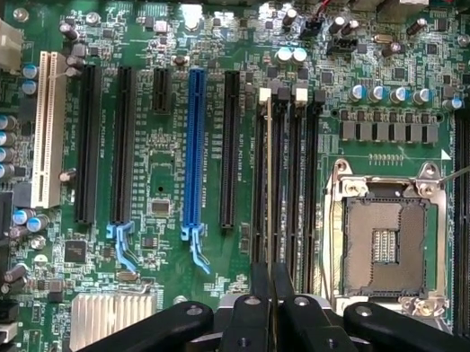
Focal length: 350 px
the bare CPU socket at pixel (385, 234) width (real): 4.9 centimetres
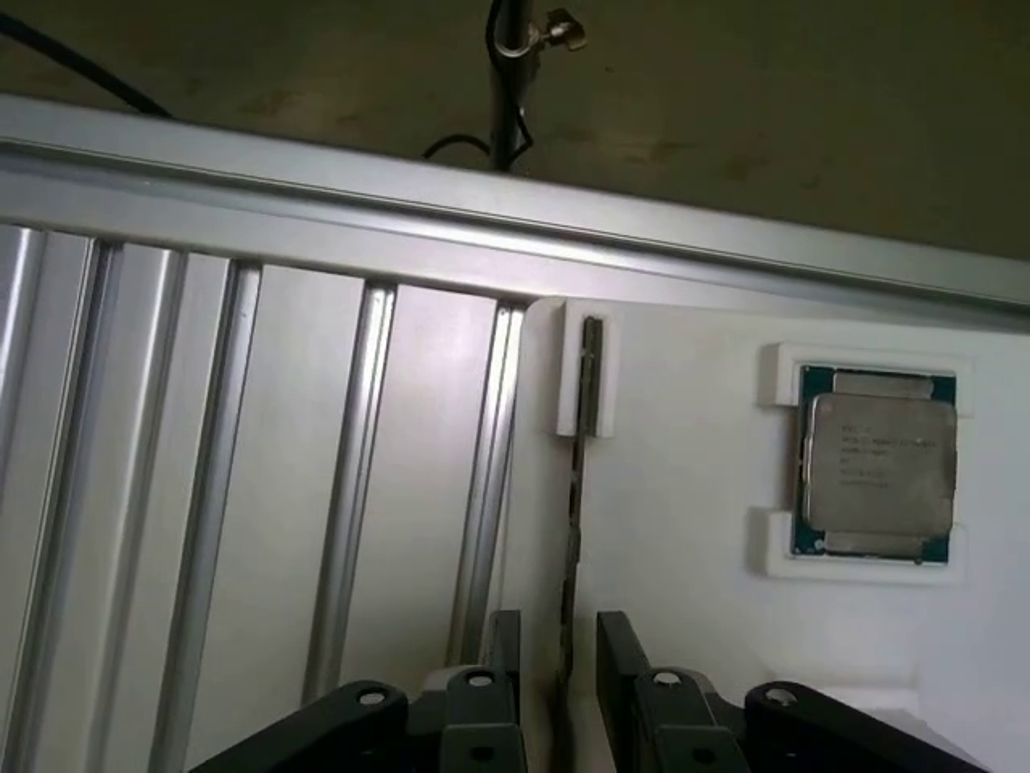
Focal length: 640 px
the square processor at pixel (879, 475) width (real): 4.3 centimetres
